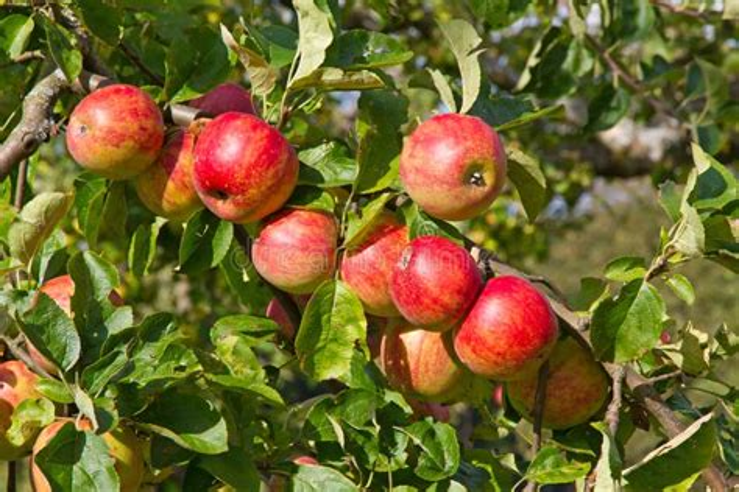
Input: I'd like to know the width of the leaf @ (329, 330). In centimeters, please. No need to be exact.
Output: roughly 4 cm
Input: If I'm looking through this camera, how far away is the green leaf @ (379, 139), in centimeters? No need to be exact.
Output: roughly 122 cm
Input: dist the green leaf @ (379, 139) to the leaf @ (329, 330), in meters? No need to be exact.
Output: roughly 0.14 m
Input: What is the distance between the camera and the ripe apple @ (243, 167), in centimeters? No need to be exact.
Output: roughly 116 cm
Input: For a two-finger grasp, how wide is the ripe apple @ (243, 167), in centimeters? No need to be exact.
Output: roughly 7 cm
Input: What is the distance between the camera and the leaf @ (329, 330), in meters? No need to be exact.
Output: roughly 1.18 m
